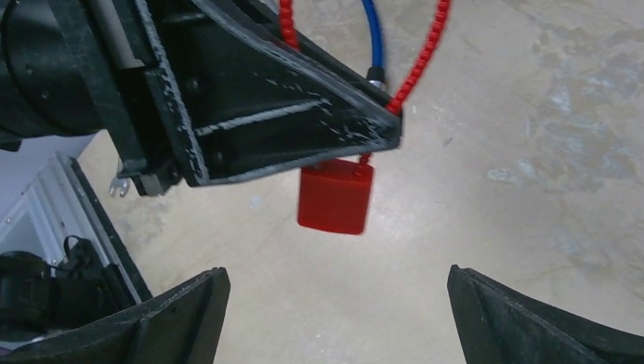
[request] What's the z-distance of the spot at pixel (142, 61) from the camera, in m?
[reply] 0.137
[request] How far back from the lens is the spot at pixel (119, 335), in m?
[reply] 0.082
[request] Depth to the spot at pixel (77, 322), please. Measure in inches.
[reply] 19.9
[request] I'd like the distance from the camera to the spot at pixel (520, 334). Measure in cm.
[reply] 8.8
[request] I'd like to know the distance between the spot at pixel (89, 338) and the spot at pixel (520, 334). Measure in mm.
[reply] 91
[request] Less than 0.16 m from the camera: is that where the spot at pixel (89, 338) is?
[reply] Yep.
